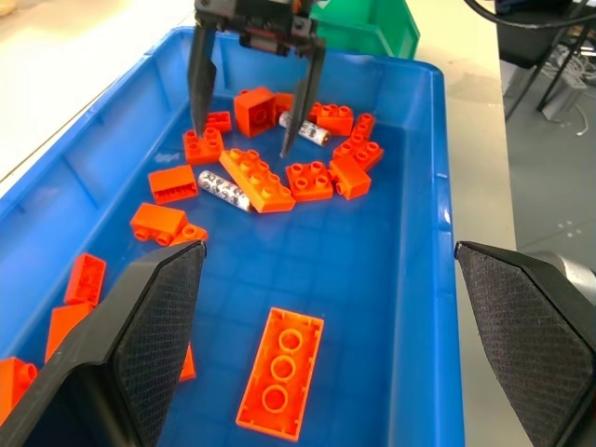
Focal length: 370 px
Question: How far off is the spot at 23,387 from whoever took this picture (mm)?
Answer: 167 mm, roughly.

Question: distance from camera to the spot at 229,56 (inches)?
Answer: It's roughly 12.2 in from the lens.

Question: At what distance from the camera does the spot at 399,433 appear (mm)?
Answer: Roughly 167 mm from the viewpoint.

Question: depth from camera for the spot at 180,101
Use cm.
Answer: About 32.1 cm from the camera.

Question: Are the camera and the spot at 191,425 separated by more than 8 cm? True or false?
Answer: True.

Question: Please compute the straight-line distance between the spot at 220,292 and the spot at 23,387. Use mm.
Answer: About 102 mm.

